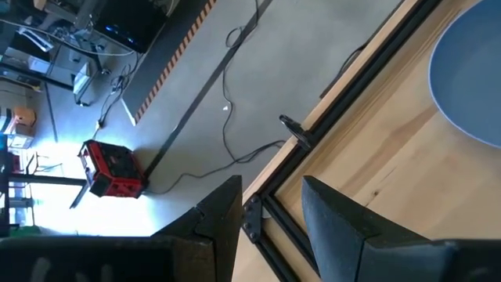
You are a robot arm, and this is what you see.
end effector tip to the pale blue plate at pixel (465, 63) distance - 34.6 cm
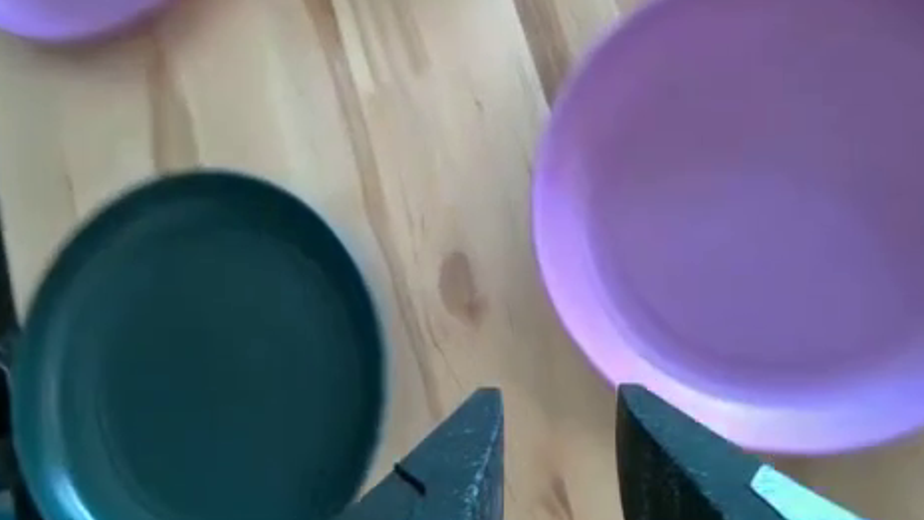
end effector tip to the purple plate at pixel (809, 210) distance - 20.8 cm
